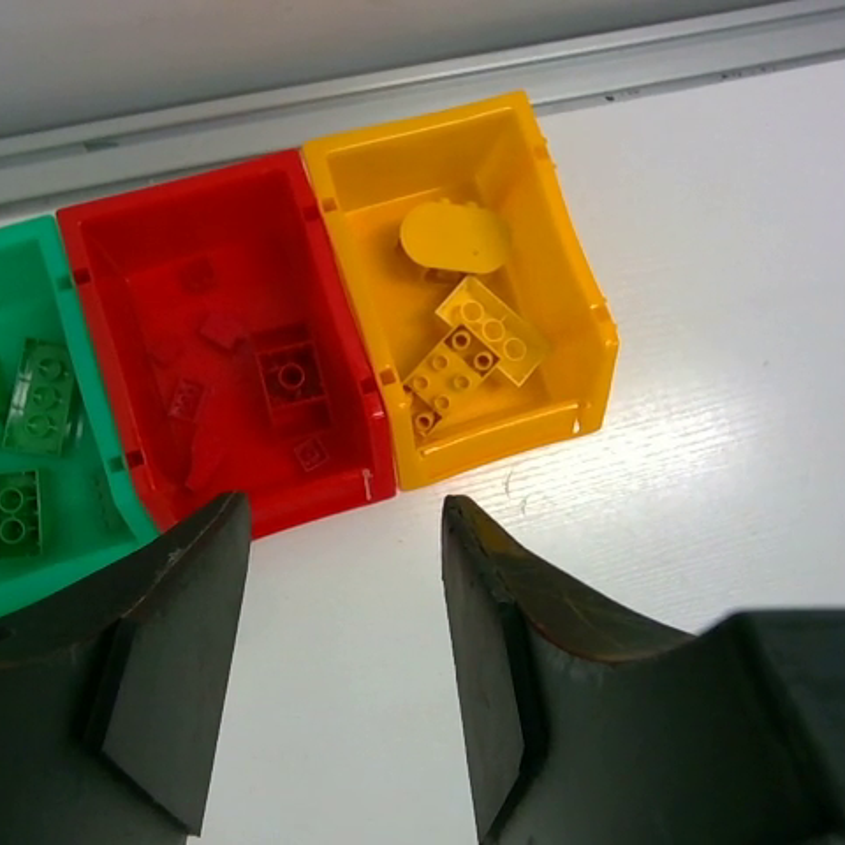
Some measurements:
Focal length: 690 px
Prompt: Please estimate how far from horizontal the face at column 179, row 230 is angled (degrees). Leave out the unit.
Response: 89

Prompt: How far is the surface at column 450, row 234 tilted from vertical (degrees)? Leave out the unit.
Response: 87

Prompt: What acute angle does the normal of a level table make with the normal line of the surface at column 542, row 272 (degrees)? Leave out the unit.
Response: 84

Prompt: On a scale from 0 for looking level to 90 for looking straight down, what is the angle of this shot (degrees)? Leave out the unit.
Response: 80

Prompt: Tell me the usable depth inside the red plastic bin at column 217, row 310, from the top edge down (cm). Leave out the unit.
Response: 7.2

